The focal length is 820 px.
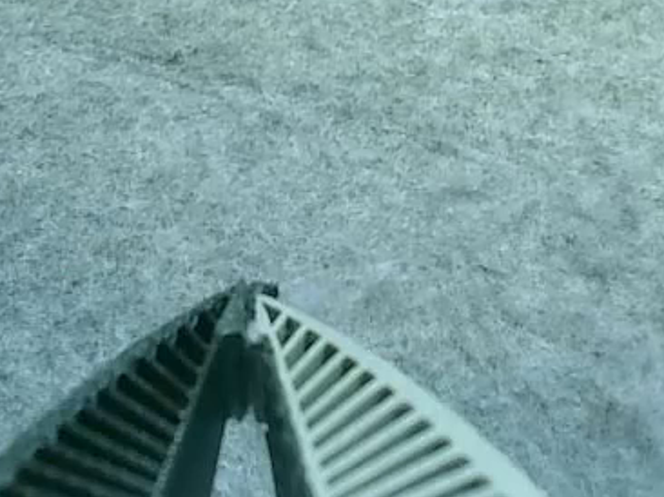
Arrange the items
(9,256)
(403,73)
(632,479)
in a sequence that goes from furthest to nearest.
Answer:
(403,73) → (9,256) → (632,479)

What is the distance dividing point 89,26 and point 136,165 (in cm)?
6.1

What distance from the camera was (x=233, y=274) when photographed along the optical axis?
24.1 cm

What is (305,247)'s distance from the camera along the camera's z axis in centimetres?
24.4

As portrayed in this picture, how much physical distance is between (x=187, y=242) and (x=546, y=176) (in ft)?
0.364

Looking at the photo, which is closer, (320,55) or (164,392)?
(164,392)

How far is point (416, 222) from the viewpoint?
246 millimetres

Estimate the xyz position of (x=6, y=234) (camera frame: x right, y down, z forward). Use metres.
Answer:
(-0.100, -0.004, 0.247)

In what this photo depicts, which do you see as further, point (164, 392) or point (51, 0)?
point (51, 0)

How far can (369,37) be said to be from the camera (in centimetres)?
27.4

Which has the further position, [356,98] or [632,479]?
[356,98]

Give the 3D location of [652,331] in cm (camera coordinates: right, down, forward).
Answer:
(8.8, 2.2, 23.3)

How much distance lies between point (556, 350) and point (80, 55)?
180 mm

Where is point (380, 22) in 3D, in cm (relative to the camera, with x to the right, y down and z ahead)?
(1.7, -7.7, 27.6)

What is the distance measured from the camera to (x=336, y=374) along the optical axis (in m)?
0.109

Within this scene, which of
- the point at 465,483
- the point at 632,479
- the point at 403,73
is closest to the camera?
the point at 465,483

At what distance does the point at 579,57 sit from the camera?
26.9 centimetres

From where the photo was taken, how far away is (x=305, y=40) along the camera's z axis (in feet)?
0.897

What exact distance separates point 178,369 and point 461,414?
127 millimetres

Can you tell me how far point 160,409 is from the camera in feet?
0.343

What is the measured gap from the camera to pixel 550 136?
10.15 inches

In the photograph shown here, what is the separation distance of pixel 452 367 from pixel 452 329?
0.035 feet

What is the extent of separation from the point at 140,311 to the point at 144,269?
1.3 cm
